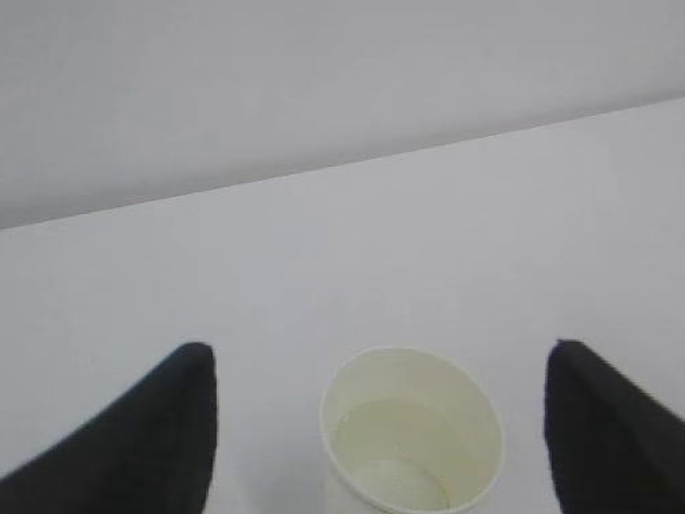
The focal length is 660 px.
- From the camera's point of view, which is nearer: point [81, 413] or point [85, 85]?
- point [81, 413]
- Taking point [358, 493] as the reference, how far behind it is point [71, 180] in depth in m?
- 0.241 m
- Is the distance from the camera to point [448, 176] smaller than the distance from the camera to point [155, 300]?
- no
- Range to point [70, 28] in m?
- 0.407 m
